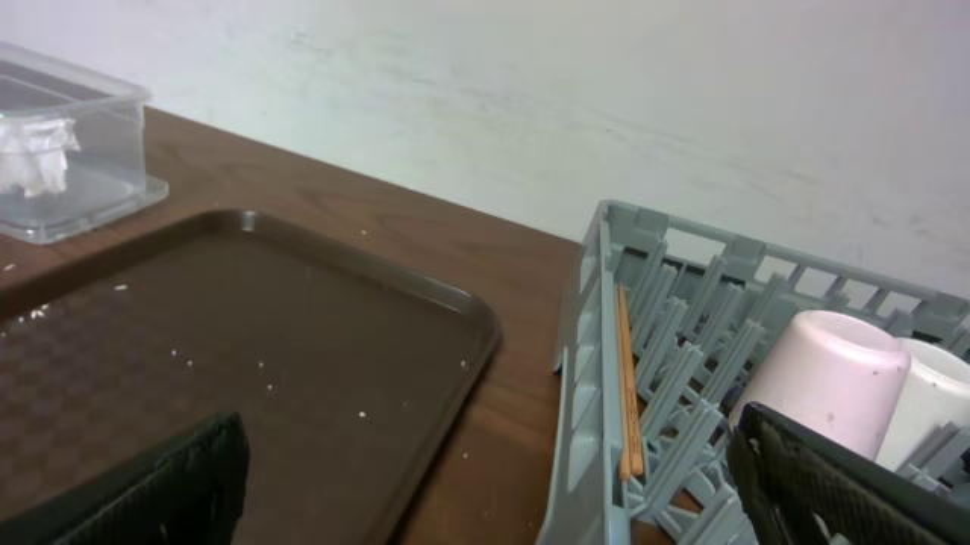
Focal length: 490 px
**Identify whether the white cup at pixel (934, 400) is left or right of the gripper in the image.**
Right

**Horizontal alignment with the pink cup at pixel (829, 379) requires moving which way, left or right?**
Right

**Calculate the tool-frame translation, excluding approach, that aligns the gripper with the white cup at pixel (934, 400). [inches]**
Right by 11 in, down by 5 in

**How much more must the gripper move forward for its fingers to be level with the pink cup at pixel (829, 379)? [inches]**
Approximately 6 in

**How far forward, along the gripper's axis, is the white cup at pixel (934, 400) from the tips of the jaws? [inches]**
Approximately 7 in

